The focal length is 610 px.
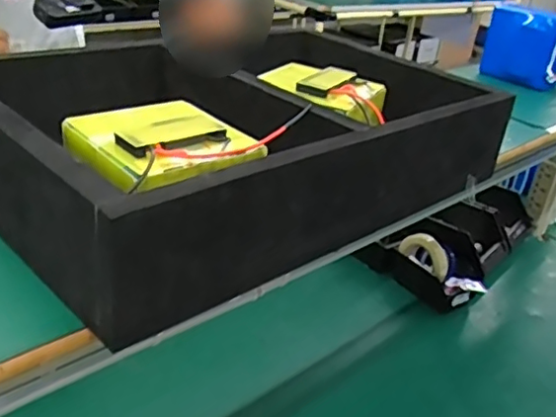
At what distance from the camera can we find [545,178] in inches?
63.41

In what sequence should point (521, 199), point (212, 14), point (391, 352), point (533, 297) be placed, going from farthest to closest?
point (212, 14) > point (521, 199) > point (533, 297) > point (391, 352)

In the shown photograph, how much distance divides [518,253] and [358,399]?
73.9 cm

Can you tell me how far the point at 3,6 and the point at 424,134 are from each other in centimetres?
91.8

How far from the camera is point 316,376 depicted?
3.764ft

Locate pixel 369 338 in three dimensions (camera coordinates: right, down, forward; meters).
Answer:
(0.191, 0.270, 1.260)

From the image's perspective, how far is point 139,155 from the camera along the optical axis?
53.6 centimetres

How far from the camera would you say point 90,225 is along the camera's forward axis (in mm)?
411

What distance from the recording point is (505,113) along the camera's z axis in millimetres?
763

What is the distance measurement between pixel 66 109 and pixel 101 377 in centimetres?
49.3

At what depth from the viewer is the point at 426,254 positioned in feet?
4.445

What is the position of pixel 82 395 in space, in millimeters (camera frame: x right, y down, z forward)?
(-308, 295, 965)

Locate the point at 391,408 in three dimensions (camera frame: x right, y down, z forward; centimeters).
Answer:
(19.6, 34.5, 104.3)

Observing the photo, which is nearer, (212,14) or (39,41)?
(39,41)

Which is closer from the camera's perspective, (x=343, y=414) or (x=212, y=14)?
(x=343, y=414)

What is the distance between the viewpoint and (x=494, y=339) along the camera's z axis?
1.270 m

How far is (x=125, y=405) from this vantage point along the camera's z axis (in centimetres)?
98.1

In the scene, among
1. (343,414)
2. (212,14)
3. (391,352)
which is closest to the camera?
(343,414)

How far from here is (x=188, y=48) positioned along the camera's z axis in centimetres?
213.3

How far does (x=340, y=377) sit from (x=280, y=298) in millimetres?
232

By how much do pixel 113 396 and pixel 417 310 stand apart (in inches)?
26.97

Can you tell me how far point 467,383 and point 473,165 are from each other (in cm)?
53.5

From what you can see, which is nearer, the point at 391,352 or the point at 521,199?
the point at 391,352
